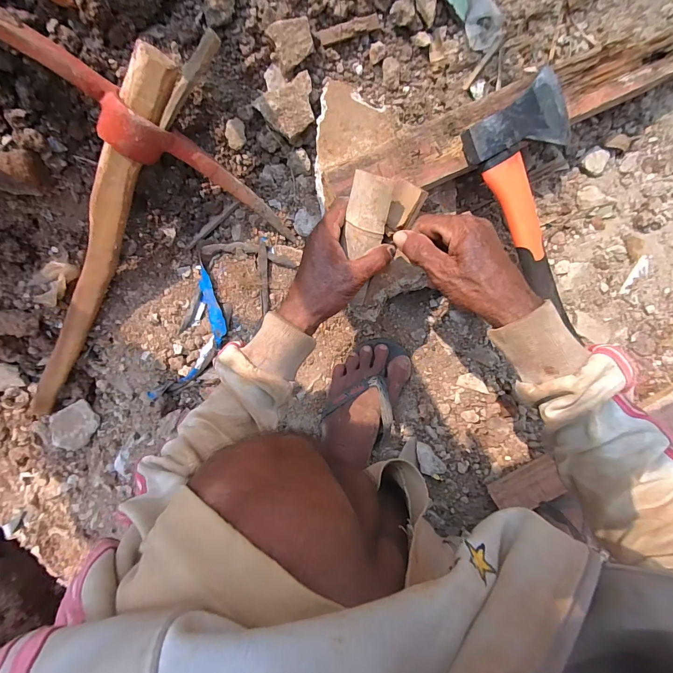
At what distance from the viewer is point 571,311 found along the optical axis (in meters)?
0.503

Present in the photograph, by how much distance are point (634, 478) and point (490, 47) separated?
0.547 metres

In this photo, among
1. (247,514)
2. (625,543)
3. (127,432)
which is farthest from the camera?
(127,432)

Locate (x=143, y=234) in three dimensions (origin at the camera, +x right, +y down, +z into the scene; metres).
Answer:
(-0.295, -0.156, 0.552)

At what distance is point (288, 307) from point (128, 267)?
1.166 feet

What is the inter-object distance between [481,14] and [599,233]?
0.334 metres

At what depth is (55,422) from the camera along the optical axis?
0.651m

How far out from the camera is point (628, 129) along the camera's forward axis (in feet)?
1.612

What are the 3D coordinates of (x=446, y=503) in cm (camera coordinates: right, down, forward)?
(17.3, 26.2, 56.9)

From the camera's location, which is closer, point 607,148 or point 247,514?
point 247,514

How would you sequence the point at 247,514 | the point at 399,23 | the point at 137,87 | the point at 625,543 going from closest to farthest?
the point at 247,514, the point at 625,543, the point at 137,87, the point at 399,23

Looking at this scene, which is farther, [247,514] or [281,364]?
[281,364]

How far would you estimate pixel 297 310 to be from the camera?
359 millimetres

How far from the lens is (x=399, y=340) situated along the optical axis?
0.551 meters

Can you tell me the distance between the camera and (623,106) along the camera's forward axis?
0.484 metres

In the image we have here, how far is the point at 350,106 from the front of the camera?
477 mm

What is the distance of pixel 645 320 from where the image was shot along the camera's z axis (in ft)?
1.667

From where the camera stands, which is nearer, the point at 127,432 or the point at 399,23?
the point at 399,23

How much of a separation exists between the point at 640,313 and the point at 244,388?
54.3 cm

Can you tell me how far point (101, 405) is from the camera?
673mm

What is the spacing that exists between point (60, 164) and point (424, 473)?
65.1 cm

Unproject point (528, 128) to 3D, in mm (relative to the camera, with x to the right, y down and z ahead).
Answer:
(218, -236, 411)

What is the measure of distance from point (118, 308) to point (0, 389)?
1.069 ft
